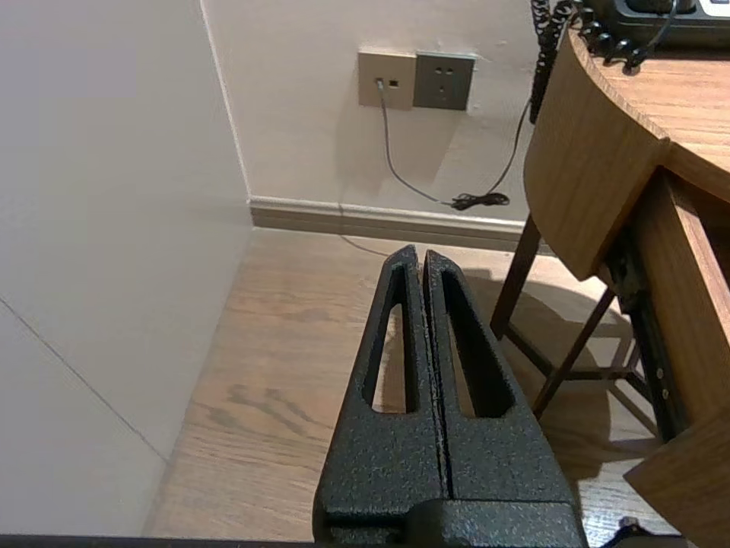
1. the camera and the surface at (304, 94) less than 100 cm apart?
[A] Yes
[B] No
A
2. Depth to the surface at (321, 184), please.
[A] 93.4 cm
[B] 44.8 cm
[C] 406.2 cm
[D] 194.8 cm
A
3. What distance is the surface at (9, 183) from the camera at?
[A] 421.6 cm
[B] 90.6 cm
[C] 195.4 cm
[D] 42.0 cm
D
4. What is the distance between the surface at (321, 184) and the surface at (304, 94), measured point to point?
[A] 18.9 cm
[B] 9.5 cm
A
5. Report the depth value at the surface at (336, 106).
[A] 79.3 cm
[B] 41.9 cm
A
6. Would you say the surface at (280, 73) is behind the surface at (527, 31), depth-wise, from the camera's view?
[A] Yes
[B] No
A
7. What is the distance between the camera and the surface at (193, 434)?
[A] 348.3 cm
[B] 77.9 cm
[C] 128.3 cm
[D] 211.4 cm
B
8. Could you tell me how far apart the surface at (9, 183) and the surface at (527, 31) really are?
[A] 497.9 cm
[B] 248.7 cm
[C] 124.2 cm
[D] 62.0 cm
D
